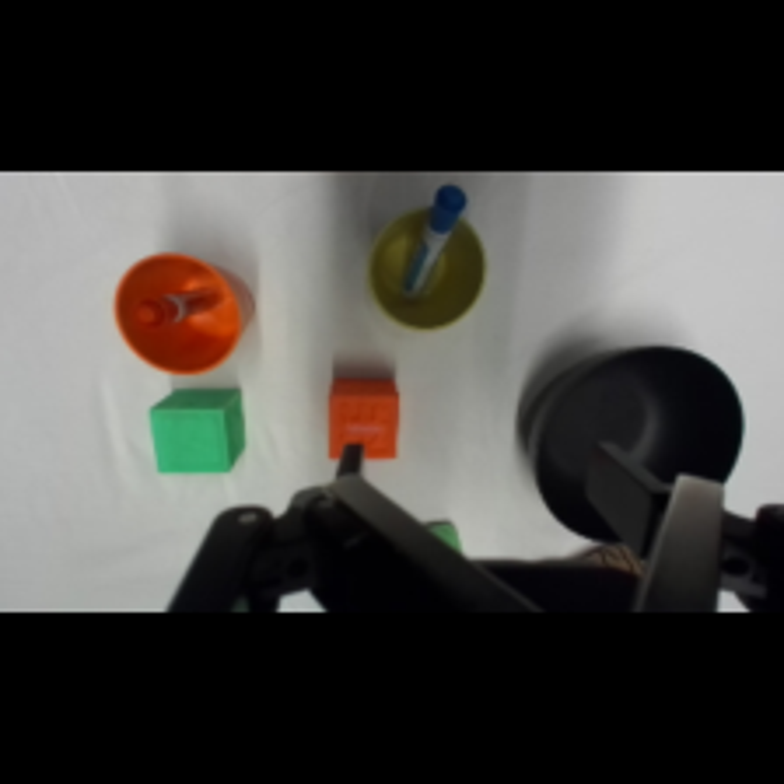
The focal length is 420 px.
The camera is 368 millimetres above the table.
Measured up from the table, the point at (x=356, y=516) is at 282 millimetres.
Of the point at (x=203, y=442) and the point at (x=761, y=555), the point at (x=203, y=442) is lower.
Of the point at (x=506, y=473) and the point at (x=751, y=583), the point at (x=506, y=473) is lower.
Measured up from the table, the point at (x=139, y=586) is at 0 millimetres.
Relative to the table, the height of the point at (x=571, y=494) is 28 millimetres.
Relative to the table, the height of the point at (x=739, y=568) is 287 millimetres.
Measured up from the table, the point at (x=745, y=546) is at 286 millimetres.
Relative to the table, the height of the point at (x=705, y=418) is 32 millimetres.
